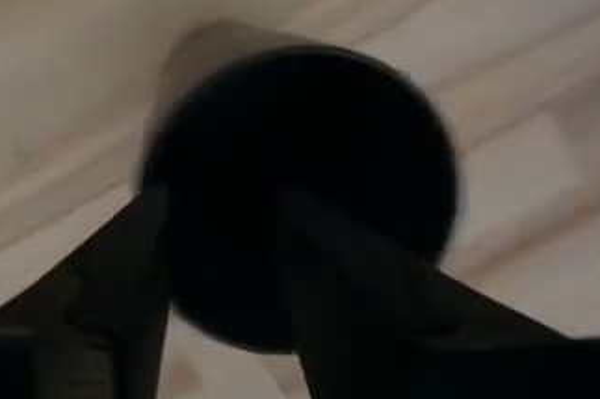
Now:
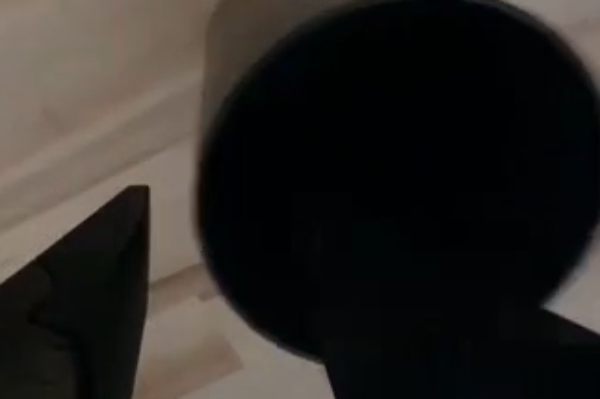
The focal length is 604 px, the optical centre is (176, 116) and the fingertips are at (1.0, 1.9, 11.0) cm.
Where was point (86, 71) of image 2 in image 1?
[51, 114]
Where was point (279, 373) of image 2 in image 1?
[236, 391]
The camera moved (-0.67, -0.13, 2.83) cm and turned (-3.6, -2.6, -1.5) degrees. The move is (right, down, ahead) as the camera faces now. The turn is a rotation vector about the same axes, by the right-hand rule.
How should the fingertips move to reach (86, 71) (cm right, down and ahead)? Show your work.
Match in image 1: (51, 114)
Lens distortion: small
With the camera's turn undone = (51, 114) rotated by (3.6, 2.6, 1.5) degrees = (80, 73)
Parallax in x = 80 − 86 = -6 px, too small to triangulate
Estimated depth ≈ 23.1 cm
Right of the camera = (x − centre x) × depth / focal length = (86 − 176) × 23.1 / 604 = -3.4 cm
Down from the camera = (y − centre y) × depth / focal length = (71 − 116) × 23.1 / 604 = -1.7 cm
Offset = (right, down, depth) − fingertips = (-3.4, -1.7, 23.1) − (1.0, 1.9, 11.0) = (-4.4, -3.6, 12.1) cm
Between the fingers? no
